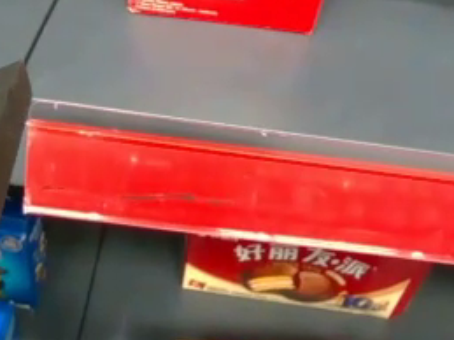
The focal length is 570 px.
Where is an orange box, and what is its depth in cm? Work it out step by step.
Pixel: (349, 283)
Edge pixels: (186, 258), (416, 292)
Size in the image = √((416 - 186)² + (292 - 258)²) = 232 px
Actual size ≈ 27.0 cm
Distance from the camera = focal length × actual size / size in the image = 570 × 27.0 / 232 = 66.3 cm
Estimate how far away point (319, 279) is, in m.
0.65
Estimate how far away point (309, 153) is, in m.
0.26
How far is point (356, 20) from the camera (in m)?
0.35
